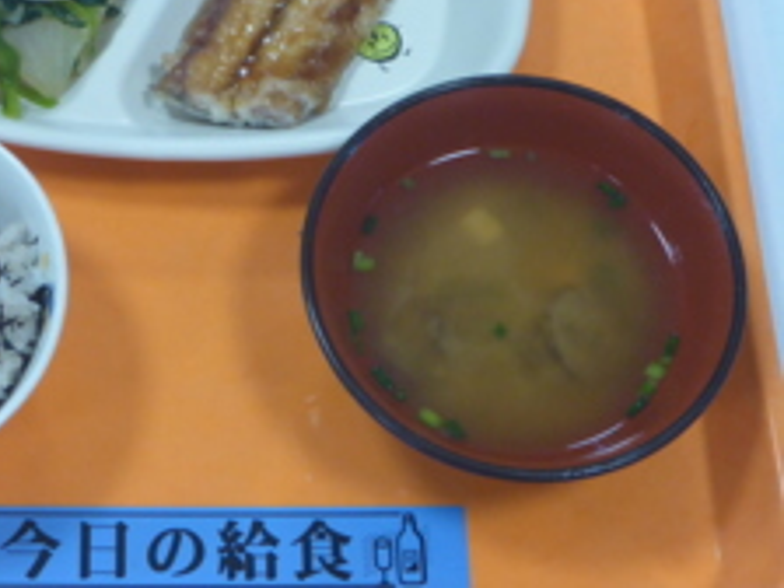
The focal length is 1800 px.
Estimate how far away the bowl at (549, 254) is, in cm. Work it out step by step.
Endpoints: (300, 277), (744, 277)
True size: about 12.2 cm
Apparent size = 744 - 300 = 444 px
Depth = focal length * true size / apparent size = 1800 * 12.2 / 444 = 49.5 cm
